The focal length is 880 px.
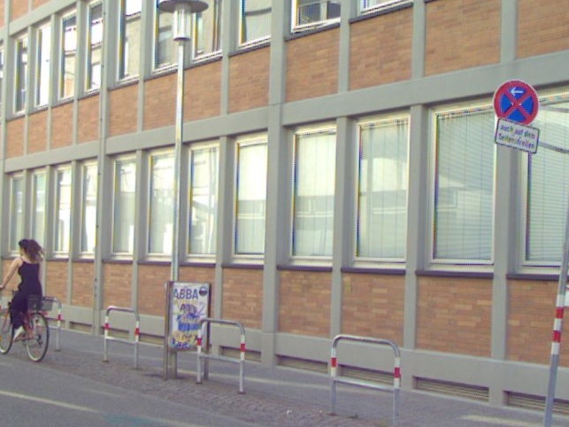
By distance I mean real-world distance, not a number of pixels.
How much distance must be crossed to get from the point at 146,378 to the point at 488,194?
4.61 metres

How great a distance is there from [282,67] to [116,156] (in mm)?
5048

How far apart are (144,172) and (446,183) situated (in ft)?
21.6

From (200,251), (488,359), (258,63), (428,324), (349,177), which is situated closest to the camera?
(488,359)

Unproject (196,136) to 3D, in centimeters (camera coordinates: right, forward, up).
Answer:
(-148, 1460, 122)

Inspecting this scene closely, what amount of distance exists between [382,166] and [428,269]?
5.09 ft

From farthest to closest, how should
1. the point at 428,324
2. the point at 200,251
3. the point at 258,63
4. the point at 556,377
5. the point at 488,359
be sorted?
the point at 200,251, the point at 258,63, the point at 428,324, the point at 488,359, the point at 556,377

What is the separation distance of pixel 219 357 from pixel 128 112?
5.22m

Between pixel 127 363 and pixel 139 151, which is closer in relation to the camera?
pixel 127 363

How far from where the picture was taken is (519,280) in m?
10.1

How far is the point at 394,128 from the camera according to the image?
38.3 feet

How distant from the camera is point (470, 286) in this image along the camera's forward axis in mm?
10521

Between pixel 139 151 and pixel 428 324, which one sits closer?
pixel 428 324

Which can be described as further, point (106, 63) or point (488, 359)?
point (106, 63)

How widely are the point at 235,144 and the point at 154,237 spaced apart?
275cm

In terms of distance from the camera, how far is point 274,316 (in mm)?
12834

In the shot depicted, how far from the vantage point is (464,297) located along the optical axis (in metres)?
10.5

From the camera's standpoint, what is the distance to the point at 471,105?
10770 mm

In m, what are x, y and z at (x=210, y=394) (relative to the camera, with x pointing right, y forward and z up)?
(-0.84, 9.83, -1.96)

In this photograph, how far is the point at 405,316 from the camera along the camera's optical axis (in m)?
11.2

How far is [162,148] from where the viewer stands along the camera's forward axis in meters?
15.7

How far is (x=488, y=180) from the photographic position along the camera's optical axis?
1056 cm

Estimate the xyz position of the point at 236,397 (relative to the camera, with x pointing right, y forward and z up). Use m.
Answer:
(-0.54, 9.80, -1.98)
